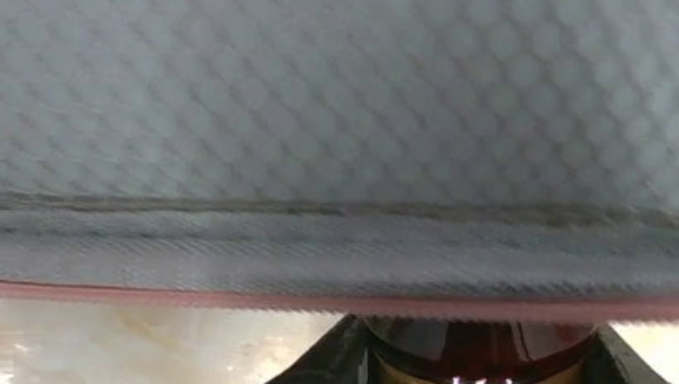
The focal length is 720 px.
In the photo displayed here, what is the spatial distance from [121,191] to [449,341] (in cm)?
5.5

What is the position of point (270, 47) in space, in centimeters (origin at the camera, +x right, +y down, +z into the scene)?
(-0.7, -1.5, 7.7)

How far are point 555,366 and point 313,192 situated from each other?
55 mm

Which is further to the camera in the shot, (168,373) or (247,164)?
(168,373)

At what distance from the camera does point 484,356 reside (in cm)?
11.4

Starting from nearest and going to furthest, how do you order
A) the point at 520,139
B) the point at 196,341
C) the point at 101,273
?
the point at 520,139 < the point at 101,273 < the point at 196,341

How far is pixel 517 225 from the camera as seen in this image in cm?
8.6

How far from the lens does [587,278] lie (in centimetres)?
8.4

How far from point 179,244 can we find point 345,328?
0.04 meters

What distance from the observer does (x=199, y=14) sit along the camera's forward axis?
0.08 m

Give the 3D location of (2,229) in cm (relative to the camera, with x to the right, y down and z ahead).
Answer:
(-4.4, 0.5, 10.4)

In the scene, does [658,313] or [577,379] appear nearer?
[658,313]

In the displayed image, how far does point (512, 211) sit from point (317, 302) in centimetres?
2.9

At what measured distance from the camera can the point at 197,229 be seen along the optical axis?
0.10m

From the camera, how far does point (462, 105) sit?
0.249 feet

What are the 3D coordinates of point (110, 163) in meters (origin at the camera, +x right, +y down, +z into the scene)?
(-0.026, -0.003, 0.091)

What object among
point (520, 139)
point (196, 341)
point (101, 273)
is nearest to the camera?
point (520, 139)

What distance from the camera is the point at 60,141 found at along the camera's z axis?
0.09m

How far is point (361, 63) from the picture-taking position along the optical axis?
2.99 inches

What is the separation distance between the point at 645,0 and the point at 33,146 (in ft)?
0.23

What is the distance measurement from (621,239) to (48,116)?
2.66 inches

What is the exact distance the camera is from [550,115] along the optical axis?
0.243 feet
